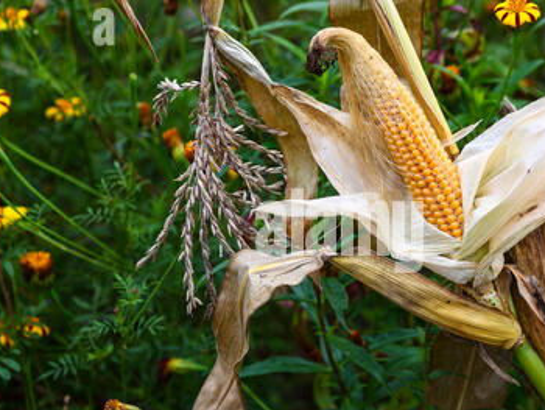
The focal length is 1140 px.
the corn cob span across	1.7 inches
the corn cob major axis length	7.1 inches
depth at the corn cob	33.3 inches
